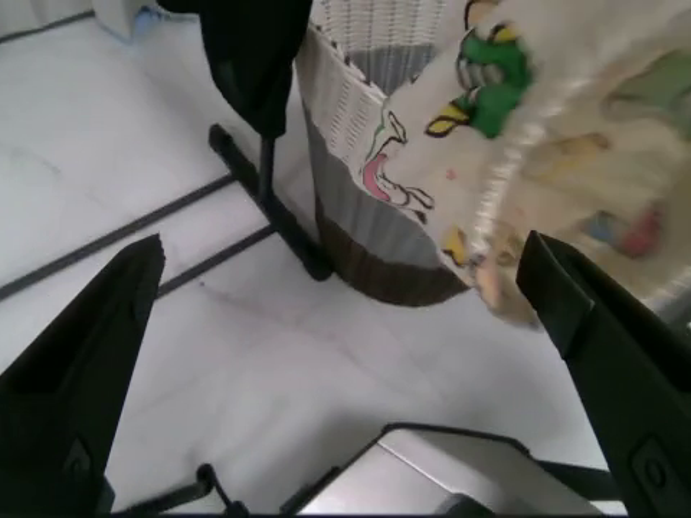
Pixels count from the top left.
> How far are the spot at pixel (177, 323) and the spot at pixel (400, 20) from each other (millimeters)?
About 587 mm
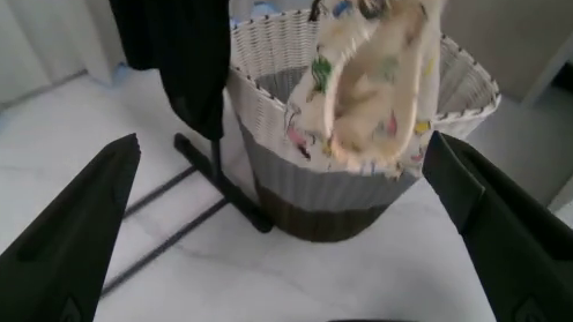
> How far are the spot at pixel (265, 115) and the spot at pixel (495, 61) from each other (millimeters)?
About 1089 mm
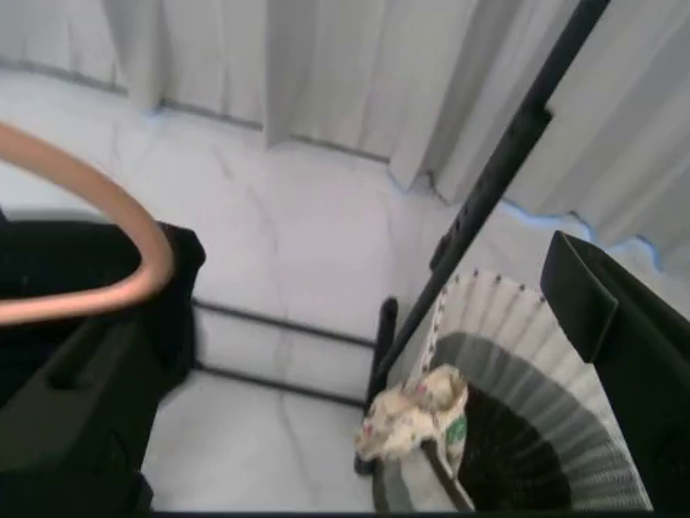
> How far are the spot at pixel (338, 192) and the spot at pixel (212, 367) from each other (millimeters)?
About 590 mm
